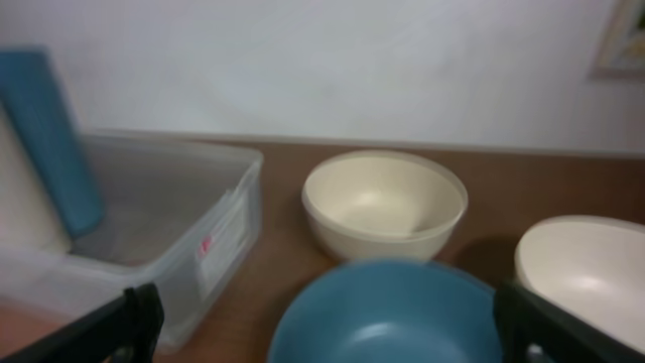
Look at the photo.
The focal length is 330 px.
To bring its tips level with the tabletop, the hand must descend one hundred seventy-four millimetres.
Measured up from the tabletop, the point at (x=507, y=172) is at zero millimetres.
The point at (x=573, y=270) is twenty-two millimetres above the tabletop.
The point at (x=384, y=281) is fifty-two millimetres above the tabletop.
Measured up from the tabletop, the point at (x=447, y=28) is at one hundred ninety-seven millimetres.
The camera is two hundred fifty-two millimetres above the tabletop.
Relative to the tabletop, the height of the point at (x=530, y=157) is zero millimetres.
